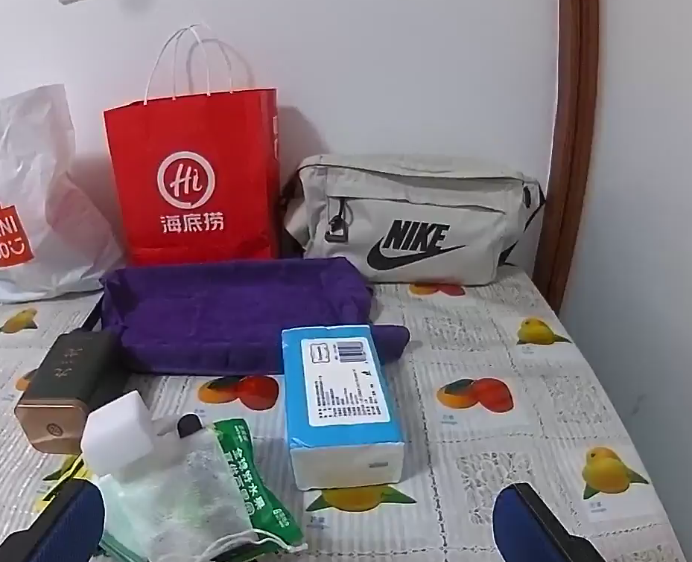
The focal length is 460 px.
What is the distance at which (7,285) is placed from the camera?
588 mm

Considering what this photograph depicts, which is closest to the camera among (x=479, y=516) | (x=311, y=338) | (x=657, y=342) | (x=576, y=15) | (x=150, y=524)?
(x=150, y=524)

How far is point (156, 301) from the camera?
0.60m

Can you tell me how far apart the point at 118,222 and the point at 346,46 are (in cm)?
47.1

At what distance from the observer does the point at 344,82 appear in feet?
2.27

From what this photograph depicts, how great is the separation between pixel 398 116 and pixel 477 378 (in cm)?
44.6

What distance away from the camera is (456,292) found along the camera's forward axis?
0.66 metres

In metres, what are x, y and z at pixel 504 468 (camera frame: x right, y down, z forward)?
(0.146, 0.162, 0.370)

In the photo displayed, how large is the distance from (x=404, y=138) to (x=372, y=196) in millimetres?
166

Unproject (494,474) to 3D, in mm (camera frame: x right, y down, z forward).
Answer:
(135, 165, 364)

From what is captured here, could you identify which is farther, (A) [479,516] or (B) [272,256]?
(B) [272,256]

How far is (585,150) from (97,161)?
2.742 ft

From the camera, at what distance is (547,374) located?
1.627 ft

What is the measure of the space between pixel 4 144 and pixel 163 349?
38.5cm

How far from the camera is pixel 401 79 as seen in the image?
2.272ft

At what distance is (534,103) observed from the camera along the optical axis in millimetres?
717

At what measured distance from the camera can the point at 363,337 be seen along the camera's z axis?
0.45m

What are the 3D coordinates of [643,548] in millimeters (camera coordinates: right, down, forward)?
(265, 211, 283)

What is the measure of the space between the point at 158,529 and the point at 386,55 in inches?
27.65

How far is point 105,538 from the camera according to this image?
0.26 metres

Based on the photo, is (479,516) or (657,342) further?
(657,342)

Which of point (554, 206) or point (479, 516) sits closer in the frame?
point (479, 516)

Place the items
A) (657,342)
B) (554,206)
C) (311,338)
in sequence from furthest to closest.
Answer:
(554,206) > (657,342) > (311,338)
